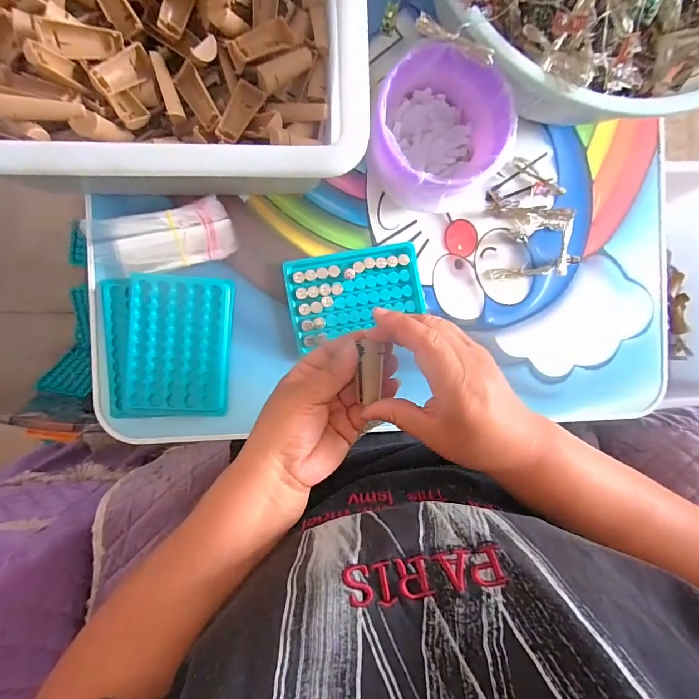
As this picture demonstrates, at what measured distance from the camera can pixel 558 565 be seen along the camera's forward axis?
200 millimetres

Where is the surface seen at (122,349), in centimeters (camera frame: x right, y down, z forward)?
(-21.1, 0.0, 34.8)

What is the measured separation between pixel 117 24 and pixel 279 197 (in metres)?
0.163

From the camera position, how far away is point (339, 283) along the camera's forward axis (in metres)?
0.367

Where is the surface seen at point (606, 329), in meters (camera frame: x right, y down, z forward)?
(0.277, -0.021, 0.404)

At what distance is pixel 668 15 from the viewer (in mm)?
289

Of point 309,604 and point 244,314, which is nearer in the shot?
point 309,604

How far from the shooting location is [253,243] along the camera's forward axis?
367 millimetres

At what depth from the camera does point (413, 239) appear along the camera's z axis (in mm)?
381

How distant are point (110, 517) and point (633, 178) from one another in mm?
703

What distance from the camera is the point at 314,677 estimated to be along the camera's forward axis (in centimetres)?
17.5

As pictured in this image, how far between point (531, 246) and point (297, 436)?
308 millimetres

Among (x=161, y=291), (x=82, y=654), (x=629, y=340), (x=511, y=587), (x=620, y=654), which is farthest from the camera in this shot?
(x=629, y=340)

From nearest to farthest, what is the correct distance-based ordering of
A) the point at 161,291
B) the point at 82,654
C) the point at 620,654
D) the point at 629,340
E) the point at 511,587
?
the point at 620,654 < the point at 511,587 < the point at 82,654 < the point at 161,291 < the point at 629,340

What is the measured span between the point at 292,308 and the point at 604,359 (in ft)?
1.098

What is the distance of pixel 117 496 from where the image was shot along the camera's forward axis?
0.455 metres

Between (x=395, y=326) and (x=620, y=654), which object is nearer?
(x=620, y=654)

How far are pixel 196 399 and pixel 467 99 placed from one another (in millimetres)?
363

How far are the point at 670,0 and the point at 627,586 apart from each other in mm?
410

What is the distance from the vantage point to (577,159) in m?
0.398

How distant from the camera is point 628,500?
0.852 ft

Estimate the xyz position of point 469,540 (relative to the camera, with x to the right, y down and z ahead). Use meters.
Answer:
(0.070, 0.110, 0.217)
